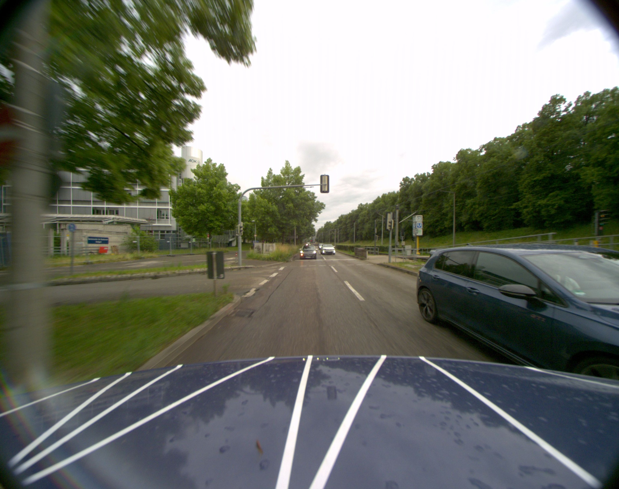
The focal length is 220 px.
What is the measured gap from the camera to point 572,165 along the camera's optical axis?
26050 mm

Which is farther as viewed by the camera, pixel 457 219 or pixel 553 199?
pixel 457 219

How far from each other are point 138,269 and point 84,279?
3.46 meters

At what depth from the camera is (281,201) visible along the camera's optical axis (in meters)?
26.4

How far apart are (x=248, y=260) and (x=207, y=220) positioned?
21581 millimetres

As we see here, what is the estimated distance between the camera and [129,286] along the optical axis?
9351mm

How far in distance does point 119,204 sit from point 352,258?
65.9 ft

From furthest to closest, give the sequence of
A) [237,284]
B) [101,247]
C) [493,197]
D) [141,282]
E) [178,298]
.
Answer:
[493,197] → [101,247] → [141,282] → [237,284] → [178,298]

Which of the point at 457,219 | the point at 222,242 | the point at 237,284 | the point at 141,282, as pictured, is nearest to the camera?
the point at 237,284

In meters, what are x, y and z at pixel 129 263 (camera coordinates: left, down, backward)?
(13.27, 1.25, -15.92)

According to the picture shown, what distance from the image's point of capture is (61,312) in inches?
221

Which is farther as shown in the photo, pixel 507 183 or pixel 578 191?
pixel 507 183

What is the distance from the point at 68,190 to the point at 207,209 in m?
36.0

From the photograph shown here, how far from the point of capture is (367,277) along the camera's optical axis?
10.4 meters

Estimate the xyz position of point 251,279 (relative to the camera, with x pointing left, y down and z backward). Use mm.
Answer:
(2914, 1606, -10624)

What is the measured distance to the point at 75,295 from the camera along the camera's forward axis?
25.5 ft

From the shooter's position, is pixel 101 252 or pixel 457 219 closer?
pixel 101 252

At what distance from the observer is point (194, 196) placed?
104 feet

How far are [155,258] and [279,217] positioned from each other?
41.7 feet

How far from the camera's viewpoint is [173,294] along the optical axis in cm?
767

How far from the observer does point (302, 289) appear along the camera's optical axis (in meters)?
8.12

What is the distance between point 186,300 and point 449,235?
167ft

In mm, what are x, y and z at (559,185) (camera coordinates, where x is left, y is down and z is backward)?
(-31170, -7707, -27229)
